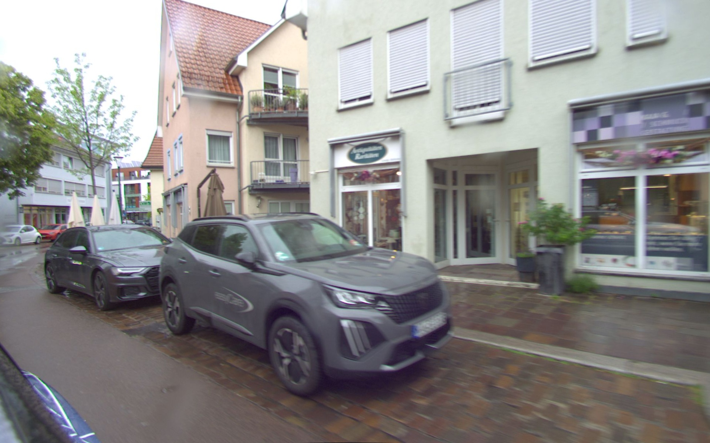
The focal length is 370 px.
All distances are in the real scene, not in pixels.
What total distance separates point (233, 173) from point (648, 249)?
13693 mm

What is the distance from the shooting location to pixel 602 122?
5754mm

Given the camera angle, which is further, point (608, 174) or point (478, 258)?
point (478, 258)

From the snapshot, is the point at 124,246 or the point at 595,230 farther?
the point at 124,246

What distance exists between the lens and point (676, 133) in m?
5.36

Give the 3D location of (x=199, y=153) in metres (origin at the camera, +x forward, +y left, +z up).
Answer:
(14.56, 5.93, 2.59)

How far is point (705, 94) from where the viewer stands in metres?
5.07

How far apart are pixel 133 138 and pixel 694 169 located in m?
13.8

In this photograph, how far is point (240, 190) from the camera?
15.3 m

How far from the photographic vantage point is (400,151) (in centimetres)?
777

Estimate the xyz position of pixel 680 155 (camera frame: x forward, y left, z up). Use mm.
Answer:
(5335, -4785, 905)

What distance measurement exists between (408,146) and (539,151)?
8.81ft

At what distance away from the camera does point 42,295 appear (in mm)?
8076

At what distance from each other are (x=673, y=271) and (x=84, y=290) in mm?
9944

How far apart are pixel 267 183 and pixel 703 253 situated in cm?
1345

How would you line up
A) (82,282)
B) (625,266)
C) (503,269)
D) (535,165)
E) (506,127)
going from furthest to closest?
(503,269) → (535,165) → (82,282) → (506,127) → (625,266)

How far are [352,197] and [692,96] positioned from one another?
7209mm

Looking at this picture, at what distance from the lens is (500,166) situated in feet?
29.3

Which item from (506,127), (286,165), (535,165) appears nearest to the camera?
(506,127)

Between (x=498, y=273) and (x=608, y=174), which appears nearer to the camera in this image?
(x=608, y=174)

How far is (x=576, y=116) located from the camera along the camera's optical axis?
237 inches

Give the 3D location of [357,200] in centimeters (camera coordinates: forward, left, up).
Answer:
(879, -19, 46)

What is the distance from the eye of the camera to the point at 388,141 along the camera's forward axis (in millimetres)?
7904
